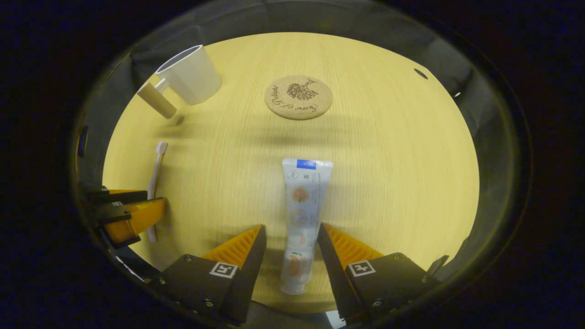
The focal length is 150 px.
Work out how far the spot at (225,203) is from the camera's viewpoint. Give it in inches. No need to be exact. 6 inches
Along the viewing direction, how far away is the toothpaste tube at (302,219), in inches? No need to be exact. 5 inches
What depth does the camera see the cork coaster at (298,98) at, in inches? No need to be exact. 7 inches
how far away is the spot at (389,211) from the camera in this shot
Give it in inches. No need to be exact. 6 inches
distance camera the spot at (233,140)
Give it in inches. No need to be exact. 6 inches
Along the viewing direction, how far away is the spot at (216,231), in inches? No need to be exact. 5 inches
